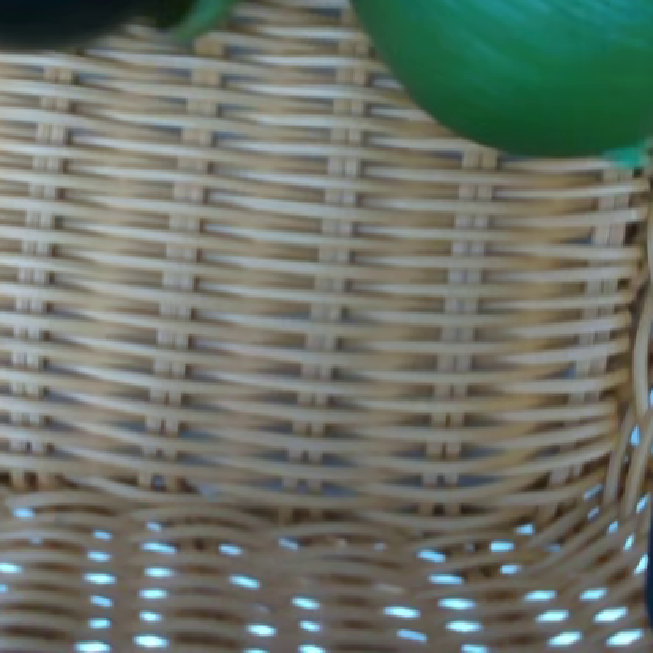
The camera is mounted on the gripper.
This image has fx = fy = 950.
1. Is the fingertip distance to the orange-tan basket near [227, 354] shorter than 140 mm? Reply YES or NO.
YES.
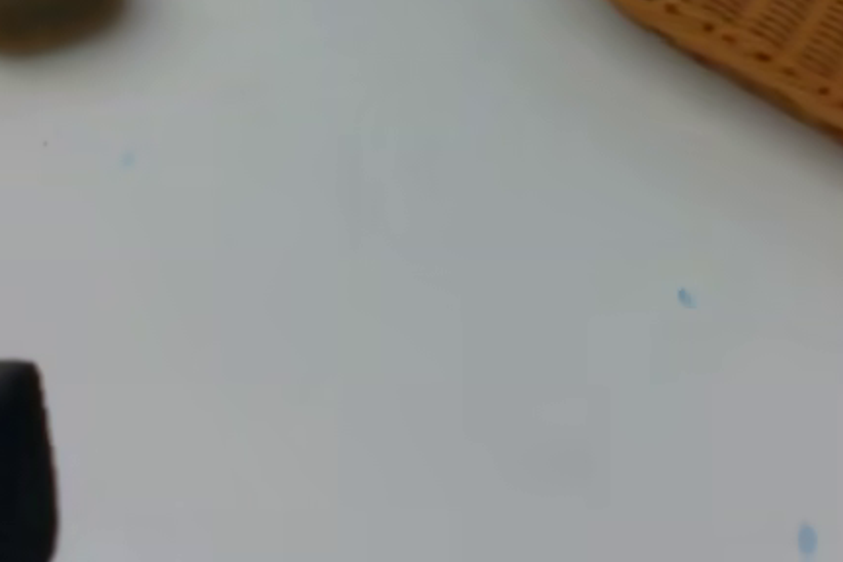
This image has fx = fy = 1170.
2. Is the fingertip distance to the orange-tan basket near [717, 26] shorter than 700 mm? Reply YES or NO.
YES.
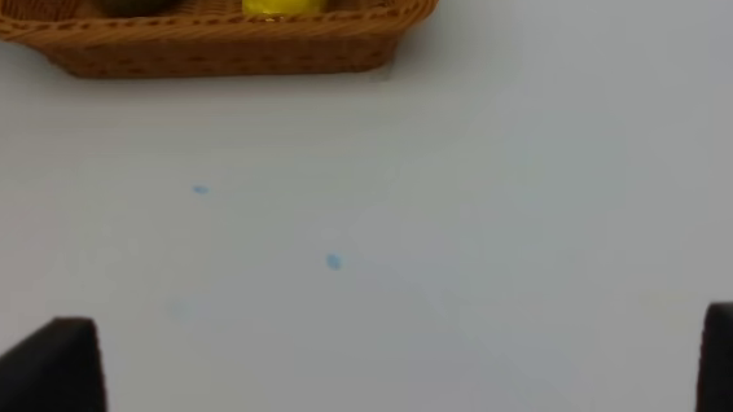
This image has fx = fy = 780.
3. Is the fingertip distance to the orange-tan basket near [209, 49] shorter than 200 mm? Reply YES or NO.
NO.
